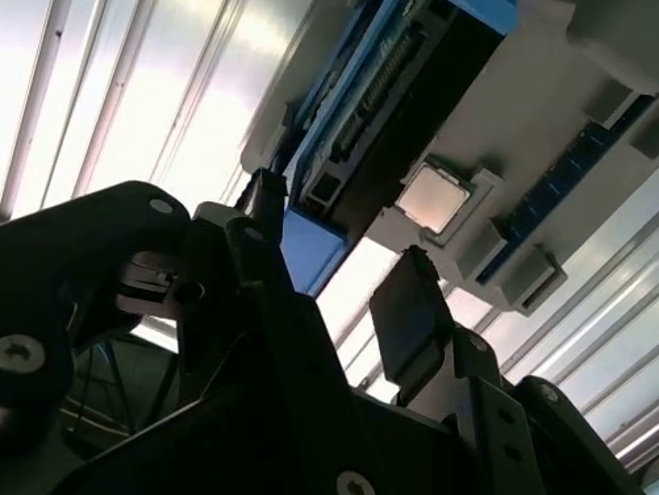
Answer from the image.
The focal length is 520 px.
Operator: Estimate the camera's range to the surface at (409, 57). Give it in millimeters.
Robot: 135 millimeters.
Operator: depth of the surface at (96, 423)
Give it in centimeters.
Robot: 154.5 centimeters.
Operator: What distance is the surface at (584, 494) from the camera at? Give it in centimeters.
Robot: 9.7 centimeters.
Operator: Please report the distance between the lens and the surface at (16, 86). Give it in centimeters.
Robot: 29.1 centimeters.
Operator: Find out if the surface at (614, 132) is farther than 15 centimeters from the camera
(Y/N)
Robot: Y.
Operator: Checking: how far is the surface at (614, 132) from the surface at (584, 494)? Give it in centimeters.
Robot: 22.6 centimeters.
